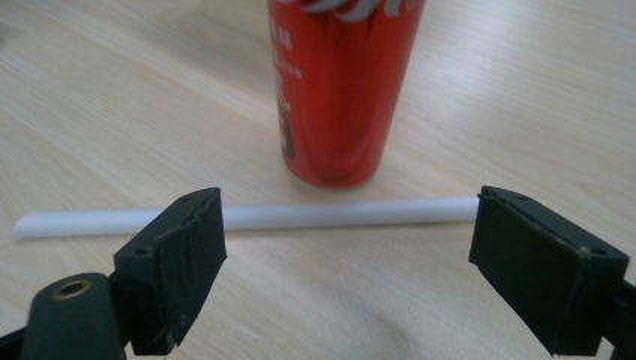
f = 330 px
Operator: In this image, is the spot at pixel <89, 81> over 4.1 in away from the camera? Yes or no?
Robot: Yes.
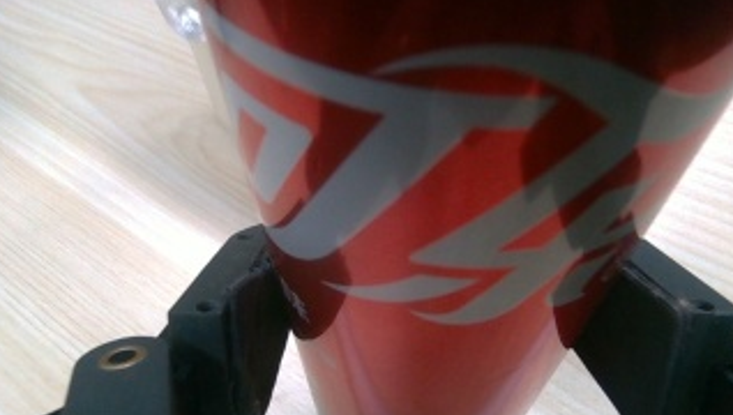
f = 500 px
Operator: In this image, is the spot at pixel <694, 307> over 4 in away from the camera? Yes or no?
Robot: No.
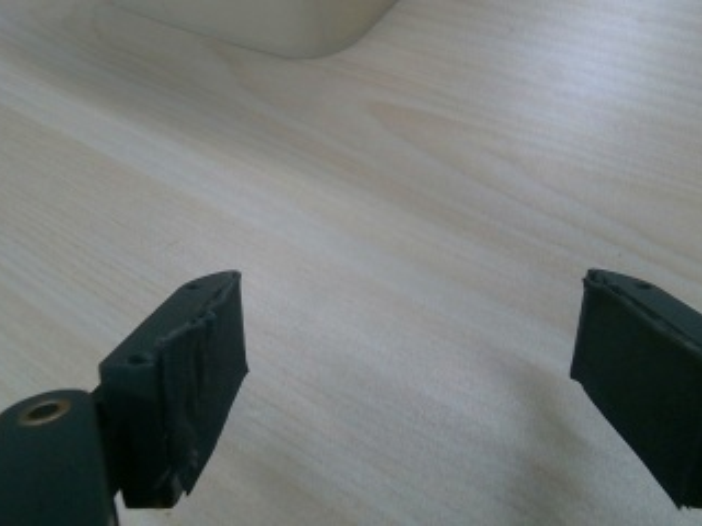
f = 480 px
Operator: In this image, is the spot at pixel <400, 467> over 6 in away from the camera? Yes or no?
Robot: No.
